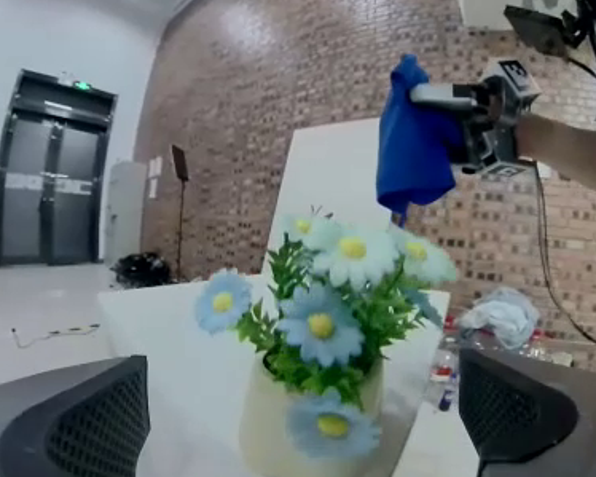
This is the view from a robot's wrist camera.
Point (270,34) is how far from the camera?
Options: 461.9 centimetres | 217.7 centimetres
217.7 centimetres

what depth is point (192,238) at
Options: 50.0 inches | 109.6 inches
109.6 inches

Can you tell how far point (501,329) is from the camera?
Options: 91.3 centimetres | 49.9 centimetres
91.3 centimetres

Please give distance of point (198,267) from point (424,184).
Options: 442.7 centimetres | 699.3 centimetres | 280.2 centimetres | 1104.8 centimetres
280.2 centimetres

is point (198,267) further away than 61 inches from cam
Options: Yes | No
Yes

